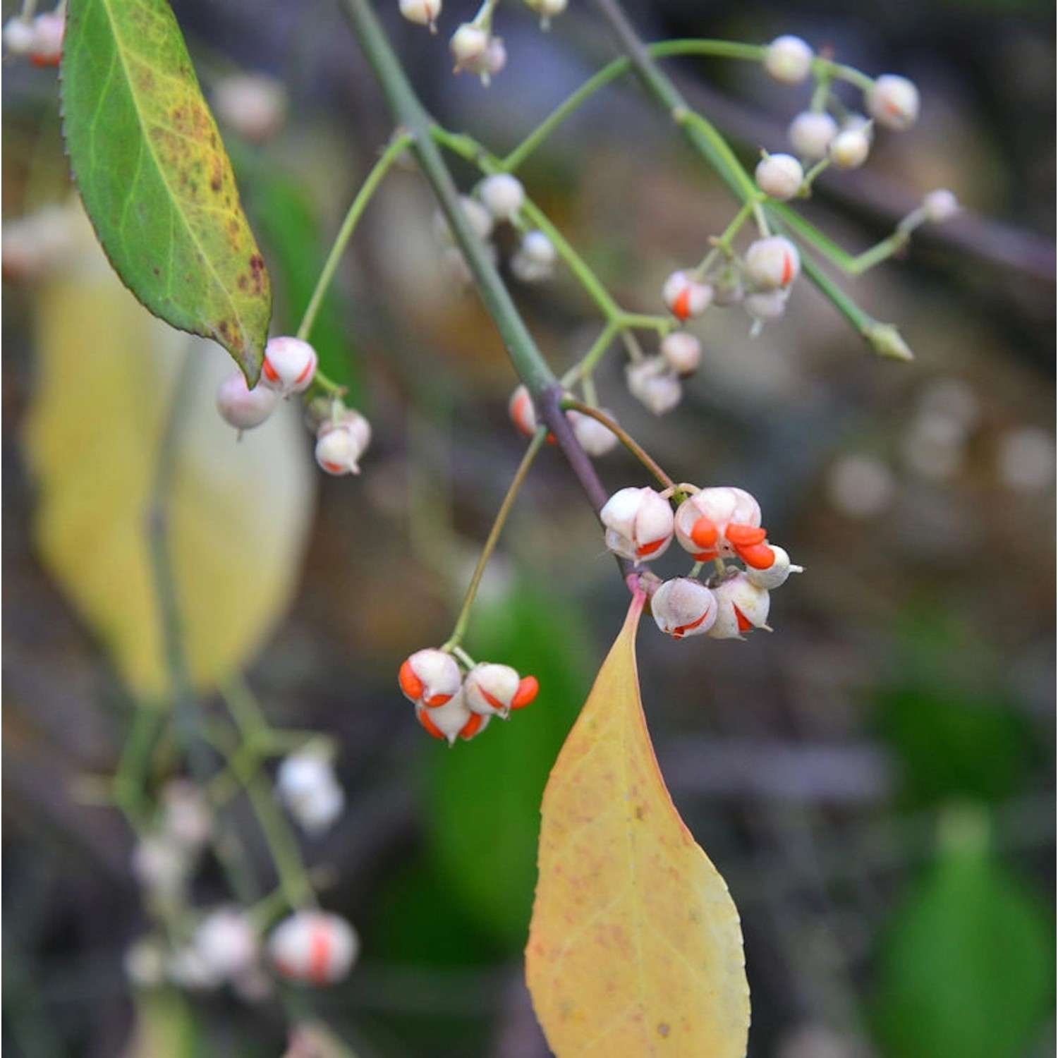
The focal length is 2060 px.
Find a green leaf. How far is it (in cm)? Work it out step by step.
Location: (507, 767)
Opposite edges: (475, 922), (542, 592)
Apparent size = √((542 − 475)² + (922 − 592)²) = 337 px
Real size ≈ 3.6 cm
Distance from the camera = focal length × real size / apparent size = 2060 × 3.6 / 337 = 22.0 cm
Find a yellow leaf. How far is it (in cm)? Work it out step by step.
Location: (118, 479)
Opposite edges: (67, 272), (232, 666)
Apparent size = √((232 − 67)² + (666 − 272)²) = 427 px
Real size ≈ 4.1 cm
Distance from the camera = focal length × real size / apparent size = 2060 × 4.1 / 427 = 19.8 cm
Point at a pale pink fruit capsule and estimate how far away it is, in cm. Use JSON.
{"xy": [313, 948], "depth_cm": 17.4}
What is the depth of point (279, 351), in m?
0.127
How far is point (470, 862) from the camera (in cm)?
21.8
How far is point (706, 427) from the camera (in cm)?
29.3
